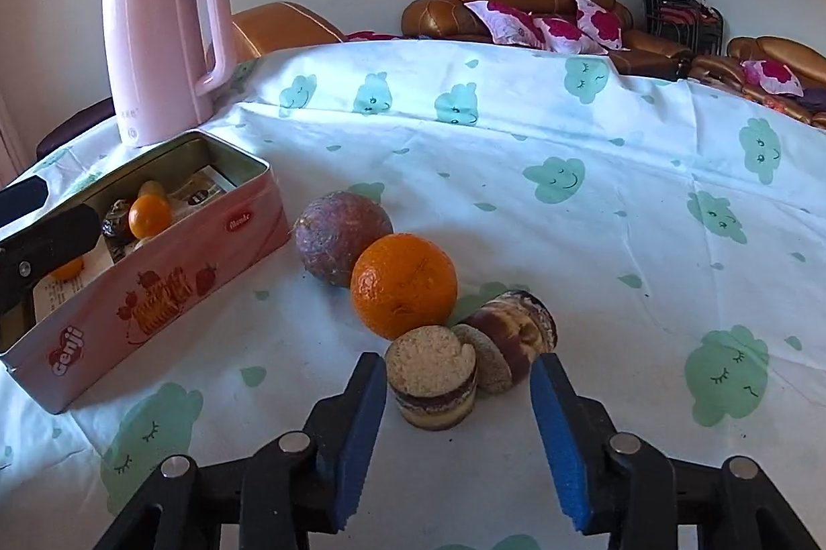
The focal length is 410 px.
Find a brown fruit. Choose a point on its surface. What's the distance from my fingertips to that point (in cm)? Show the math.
Where the fingertips would meet: at (459, 370), depth ≈ 12.9 cm
Brown fruit: at (336, 226), depth ≈ 18.2 cm
Ahead = object depth - fingertip depth = 18.2 - 12.9 = 5.3 cm
Right of the fingertips ≈ -5.5 cm
Down from the fingertips ≈ -5.0 cm
Total distance = sqrt(ahead^2 + right^2 + down^2) = sqrt(5.3^2 + (-5.5)^2 + (-5.0)^2) = 9.1 cm
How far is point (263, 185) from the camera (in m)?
0.213
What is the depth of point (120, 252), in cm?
23.1
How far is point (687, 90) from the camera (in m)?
0.324
